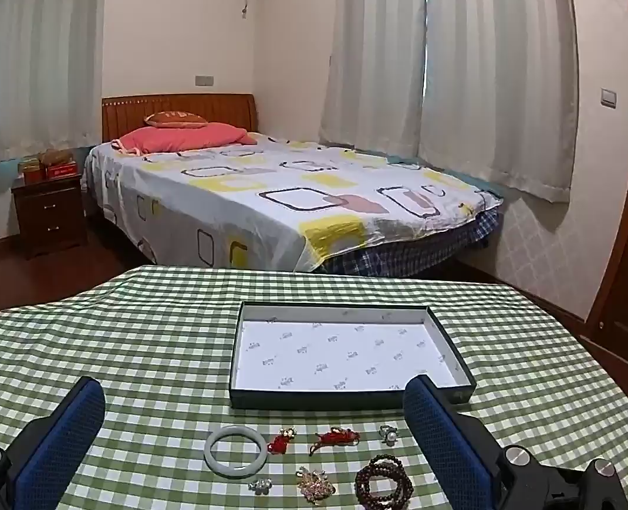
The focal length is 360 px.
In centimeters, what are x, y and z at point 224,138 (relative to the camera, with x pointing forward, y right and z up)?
(233.7, -59.0, 80.8)

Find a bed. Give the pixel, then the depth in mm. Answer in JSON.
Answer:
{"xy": [290, 194], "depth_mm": 1131}

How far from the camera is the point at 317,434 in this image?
0.389m

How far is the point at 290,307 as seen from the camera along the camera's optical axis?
23.57 inches

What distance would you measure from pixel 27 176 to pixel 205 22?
189.4cm

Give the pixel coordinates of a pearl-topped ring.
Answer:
[388,433]

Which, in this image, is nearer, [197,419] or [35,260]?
[197,419]

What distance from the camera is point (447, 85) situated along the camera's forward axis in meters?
1.786

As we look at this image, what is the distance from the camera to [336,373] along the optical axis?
0.494 metres

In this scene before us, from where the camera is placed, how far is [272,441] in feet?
1.217

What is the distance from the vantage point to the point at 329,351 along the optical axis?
0.538m

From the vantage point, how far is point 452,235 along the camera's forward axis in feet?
4.756

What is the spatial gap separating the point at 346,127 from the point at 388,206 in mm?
1328

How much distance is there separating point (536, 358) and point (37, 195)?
2.419 meters

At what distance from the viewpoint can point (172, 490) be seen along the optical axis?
0.287 m

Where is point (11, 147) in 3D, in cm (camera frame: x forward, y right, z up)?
(162.8, -187.2, 74.2)

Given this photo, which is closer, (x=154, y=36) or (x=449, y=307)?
(x=449, y=307)

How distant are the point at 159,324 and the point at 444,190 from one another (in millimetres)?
1456

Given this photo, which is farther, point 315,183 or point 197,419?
point 315,183
